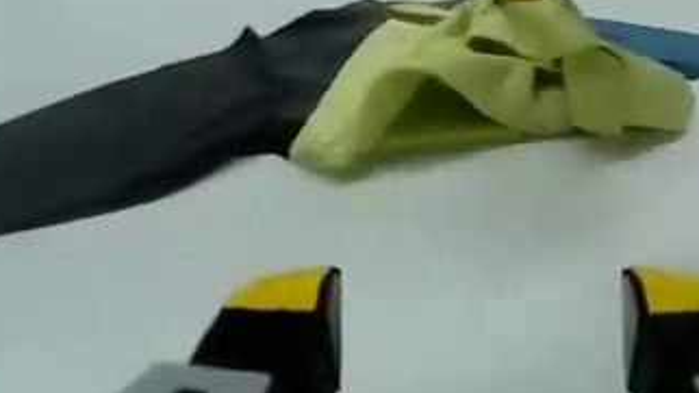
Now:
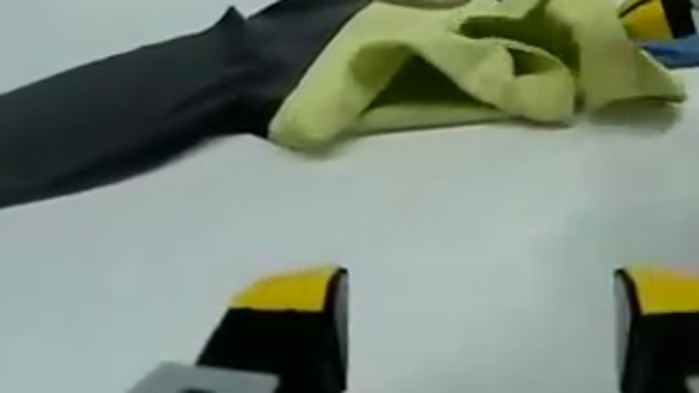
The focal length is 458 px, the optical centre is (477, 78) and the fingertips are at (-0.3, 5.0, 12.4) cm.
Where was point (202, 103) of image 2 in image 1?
[224, 124]
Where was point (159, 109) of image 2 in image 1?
[180, 130]
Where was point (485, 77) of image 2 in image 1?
[497, 95]
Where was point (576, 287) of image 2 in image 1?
[586, 302]
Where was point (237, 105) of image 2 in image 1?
[259, 126]
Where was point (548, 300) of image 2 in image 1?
[556, 319]
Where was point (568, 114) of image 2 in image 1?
[580, 132]
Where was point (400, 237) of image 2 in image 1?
[419, 257]
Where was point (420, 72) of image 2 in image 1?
[436, 91]
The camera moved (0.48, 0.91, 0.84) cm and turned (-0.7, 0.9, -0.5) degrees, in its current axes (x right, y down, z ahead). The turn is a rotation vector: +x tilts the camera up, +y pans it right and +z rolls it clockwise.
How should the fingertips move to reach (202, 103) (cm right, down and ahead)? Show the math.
Same point in image 1: (224, 124)
Lens distortion: too large to triangulate
Depth by eye ≈ 23.5 cm
Right of the camera ≈ -16.2 cm
Down from the camera ≈ 1.5 cm
From the fingertips = (right, down, depth) − fingertips = (-16.2, 1.5, 23.5) − (-0.3, 5.0, 12.4) = (-15.9, -3.5, 11.1) cm
Would closing now pinch that exact spot? no
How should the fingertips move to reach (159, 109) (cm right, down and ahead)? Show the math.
Same point in image 1: (180, 130)
Lens distortion: too large to triangulate
Depth by eye ≈ 22.1 cm
Right of the camera ≈ -18.6 cm
Down from the camera ≈ 1.8 cm
From the fingertips = (right, down, depth) − fingertips = (-18.6, 1.8, 22.1) − (-0.3, 5.0, 12.4) = (-18.3, -3.2, 9.7) cm
Would closing now pinch that exact spot? no
